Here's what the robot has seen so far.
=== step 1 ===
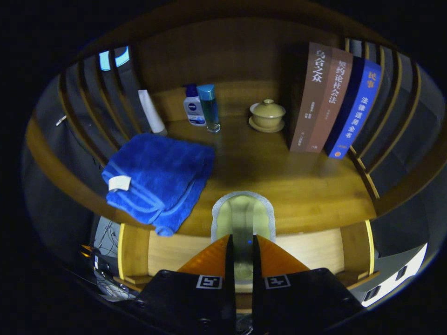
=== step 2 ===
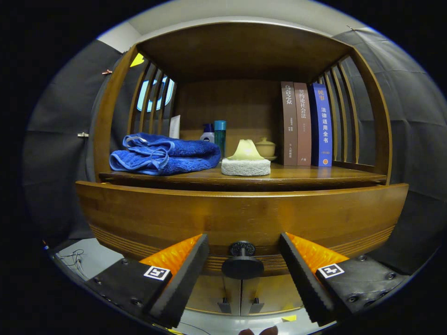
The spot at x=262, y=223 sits 0.134 m from the camera.
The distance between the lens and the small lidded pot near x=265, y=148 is 0.415 m.
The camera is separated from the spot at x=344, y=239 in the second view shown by 0.123 m.
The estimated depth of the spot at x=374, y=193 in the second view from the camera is 0.116 m.
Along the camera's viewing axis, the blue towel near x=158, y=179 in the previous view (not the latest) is 0.218 m out.
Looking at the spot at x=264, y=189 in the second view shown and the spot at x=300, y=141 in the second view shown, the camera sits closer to the spot at x=264, y=189 in the second view shown.
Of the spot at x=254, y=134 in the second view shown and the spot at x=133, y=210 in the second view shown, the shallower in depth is the spot at x=133, y=210 in the second view shown.
